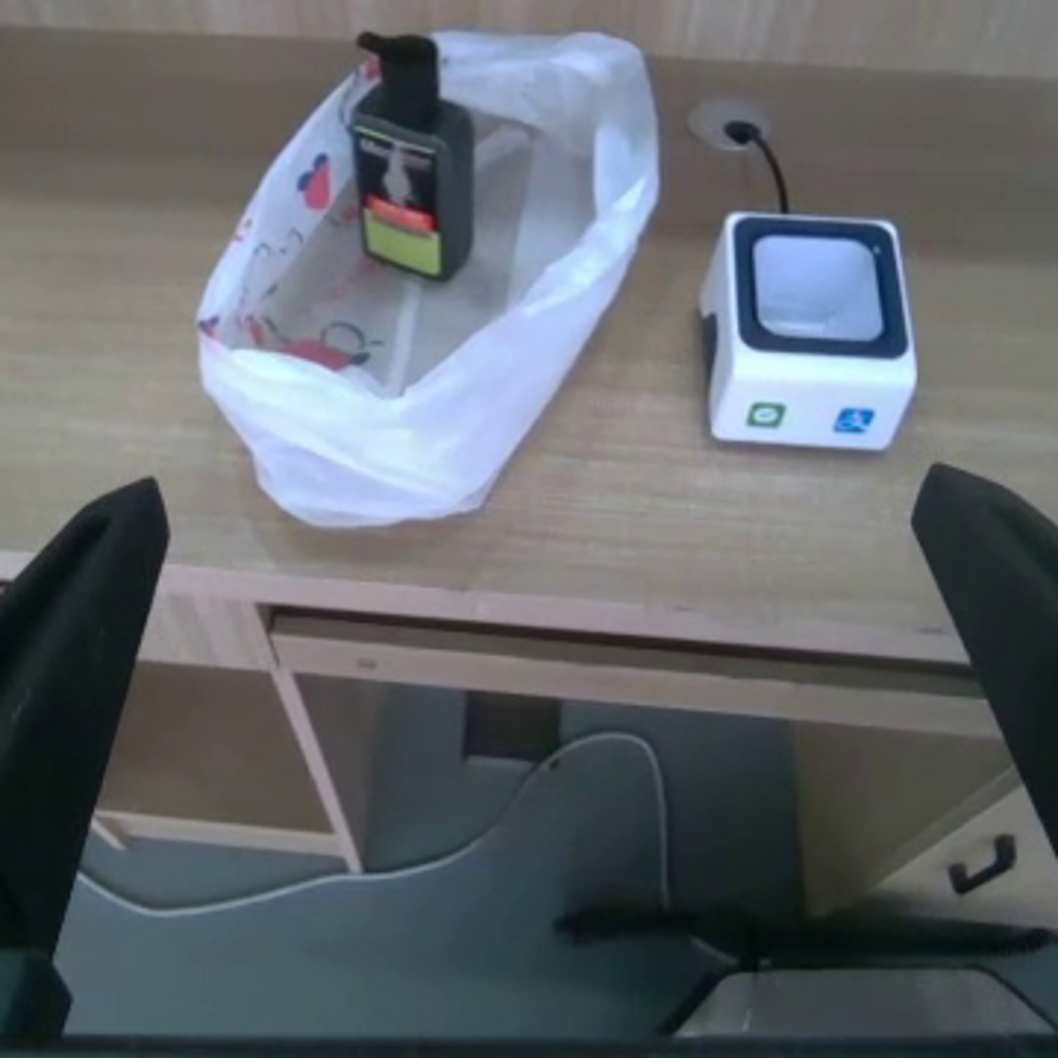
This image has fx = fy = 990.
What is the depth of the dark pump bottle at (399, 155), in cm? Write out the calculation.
Physical span ≈ 6.4 cm
Edge pixels: (357, 155), (471, 155)
Span in the image = 471 - 357 = 114 px
Depth = focal length · physical span / span in the image = 990 · 6.4 / 114 = 55.6 cm
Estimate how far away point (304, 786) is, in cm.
104.1
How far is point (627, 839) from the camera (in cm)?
113.2
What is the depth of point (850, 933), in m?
1.050
